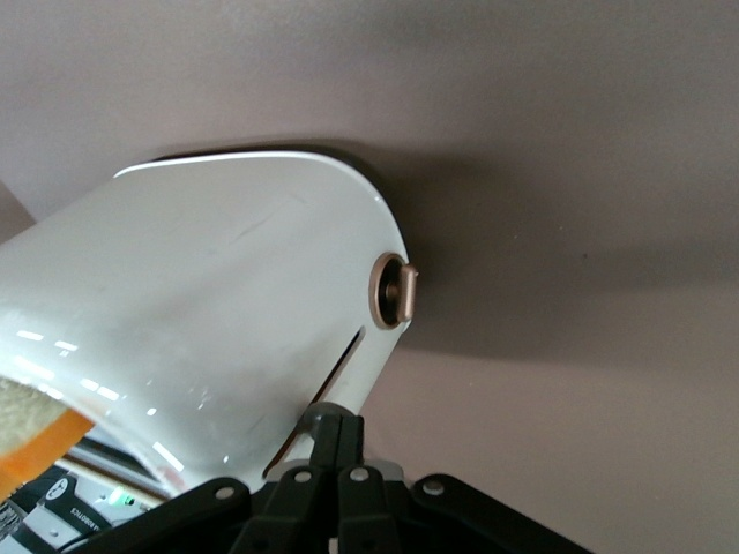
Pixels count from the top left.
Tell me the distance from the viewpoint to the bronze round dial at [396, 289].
The camera is 8.9 inches from the bronze round dial at [396, 289].
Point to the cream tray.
No cream tray in view, so I can't say.
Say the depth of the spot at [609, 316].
Maybe 9.2 inches.
